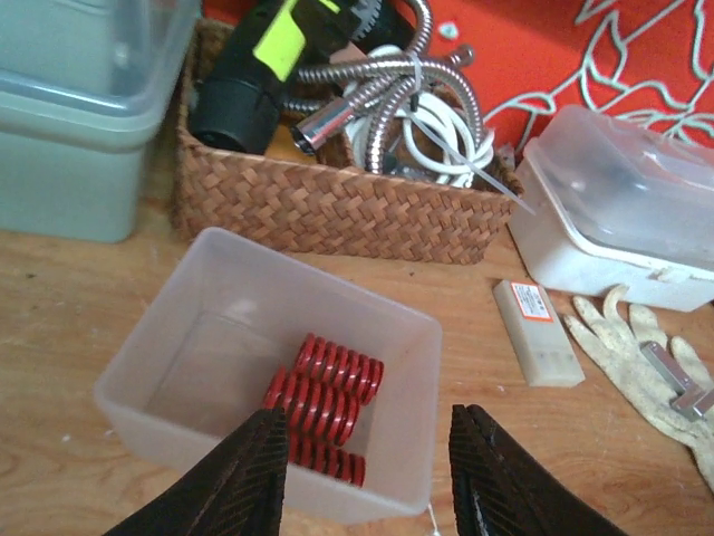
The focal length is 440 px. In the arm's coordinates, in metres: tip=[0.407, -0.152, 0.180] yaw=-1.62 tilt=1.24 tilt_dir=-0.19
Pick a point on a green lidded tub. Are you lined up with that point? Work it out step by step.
Green lidded tub: at (67, 145)
Spot straight below the gripper: below the image
Offset right in the image ≈ -0.131 m
Offset up in the image ≈ 0.147 m
Image right, in the arm's axes = (cos(yaw), sin(yaw)) = (cos(-1.62), sin(-1.62)) = (-0.049, -0.999)
Image up, in the arm's axes = (-sin(yaw), cos(yaw)) = (0.999, -0.049)
Move = offset right × image right + offset up × image up = -0.131 × (-0.049, -0.999) + 0.147 × (0.999, -0.049) = (0.153, 0.124) m
Target = tip + move = (0.407, -0.152) + (0.153, 0.124) = (0.560, -0.028) m
Length of the move = √(0.153² + 0.124²) = 0.197 m
Lined up (within 0.02 m)? 0.197 ≥ 0.02, so no
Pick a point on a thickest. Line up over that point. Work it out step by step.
Thickest: at (312, 404)
Spot straight below the gripper: below the image
Offset right in the image ≈ 0.020 m
Offset up in the image ≈ 0.071 m
Image right, in the arm's axes = (cos(yaw), sin(yaw)) = (cos(-1.62), sin(-1.62)) = (-0.049, -0.999)
Image up, in the arm's axes = (-sin(yaw), cos(yaw)) = (0.999, -0.049)
Move = offset right × image right + offset up × image up = 0.020 × (-0.049, -0.999) + 0.071 × (0.999, -0.049) = (0.070, -0.023) m
Target = tip + move = (0.407, -0.152) + (0.070, -0.023) = (0.477, -0.175) m
Length of the move = √(0.070² + (-0.023)²) = 0.074 m
Already lined up (within 0.02 m)? 0.074 ≥ 0.02, so no
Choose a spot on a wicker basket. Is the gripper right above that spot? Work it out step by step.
Wicker basket: at (335, 206)
Spot straight below the gripper: below the image
Offset right in the image ≈ 0.013 m
Offset up in the image ≈ 0.203 m
Image right, in the arm's axes = (cos(yaw), sin(yaw)) = (cos(-1.62), sin(-1.62)) = (-0.049, -0.999)
Image up, in the arm's axes = (-sin(yaw), cos(yaw)) = (0.999, -0.049)
Move = offset right × image right + offset up × image up = 0.013 × (-0.049, -0.999) + 0.203 × (0.999, -0.049) = (0.202, -0.023) m
Target = tip + move = (0.407, -0.152) + (0.202, -0.023) = (0.609, -0.175) m
Length of the move = √(0.202² + (-0.023)²) = 0.203 m
Lined up (within 0.02 m)? 0.203 ≥ 0.02, so no
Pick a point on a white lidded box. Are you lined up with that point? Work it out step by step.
White lidded box: at (625, 211)
Spot straight below the gripper: below the image
Offset right in the image ≈ 0.255 m
Offset up in the image ≈ 0.255 m
Image right, in the arm's axes = (cos(yaw), sin(yaw)) = (cos(-1.62), sin(-1.62)) = (-0.049, -0.999)
Image up, in the arm's axes = (-sin(yaw), cos(yaw)) = (0.999, -0.049)
Move = offset right × image right + offset up × image up = 0.255 × (-0.049, -0.999) + 0.255 × (0.999, -0.049) = (0.242, -0.267) m
Target = tip + move = (0.407, -0.152) + (0.242, -0.267) = (0.649, -0.419) m
Length of the move = √(0.242² + (-0.267)²) = 0.360 m
Lined up (within 0.02 m)? 0.360 ≥ 0.02, so no
